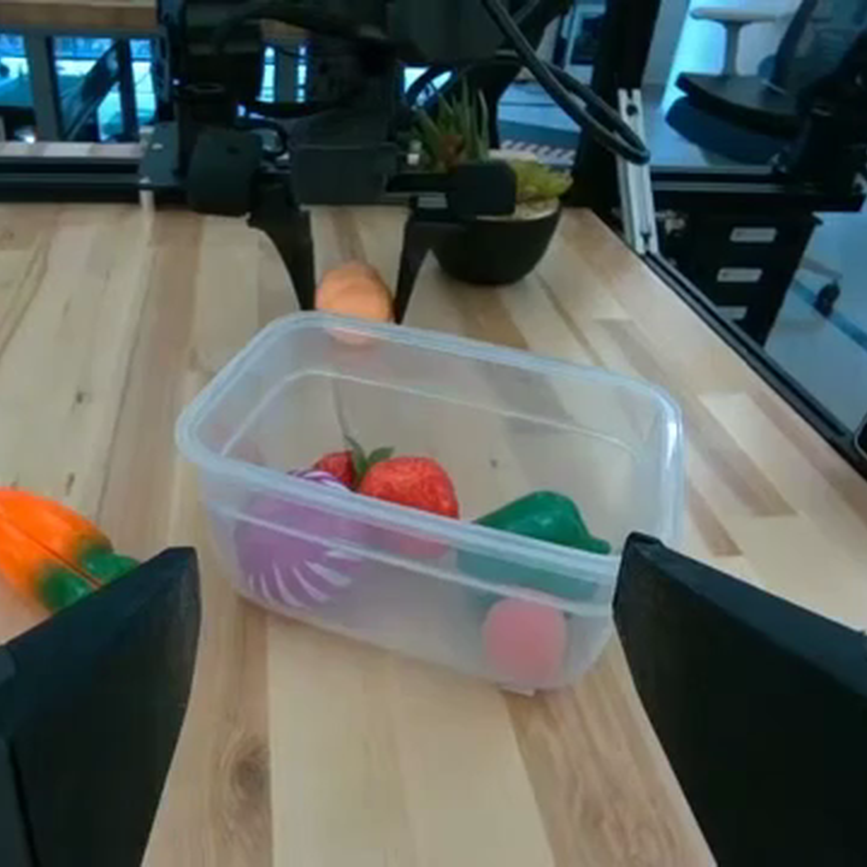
Prompt: Looking at a transparency of this image from the side where it reads correctly, is the orange carrot to the left or right?
Response: left

Prompt: From the camera's point of view, which way should the gripper move to reach the orange carrot, right or left?
Response: left

